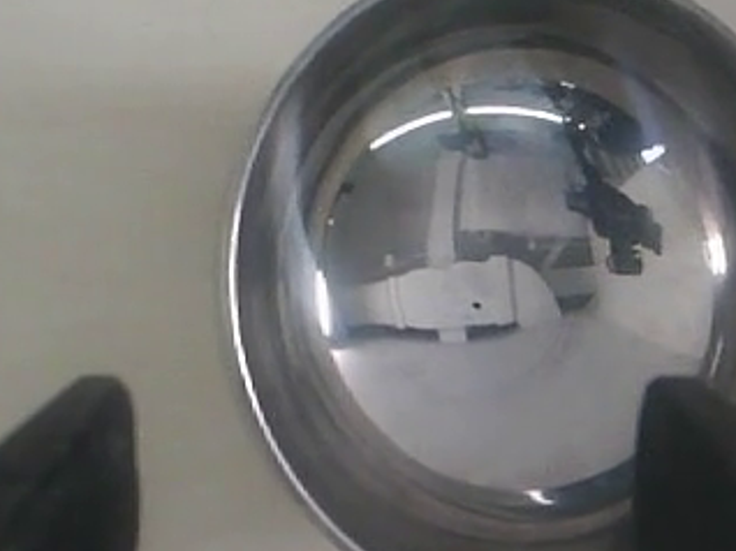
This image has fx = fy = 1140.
Pixel (x=561, y=158) is how far from the camera in millimetres? Answer: 250 millimetres.
Where along the depth axis is pixel (x=190, y=216), counting from the camera in millimetres? Answer: 293 millimetres.
Tell me if pixel (x=498, y=181) is nearer to the camera than 300 millimetres. Answer: Yes.
If you stretched a string from pixel (x=498, y=181) straight to pixel (x=561, y=158), how long would it be in millimetres? Answer: 16 millimetres.
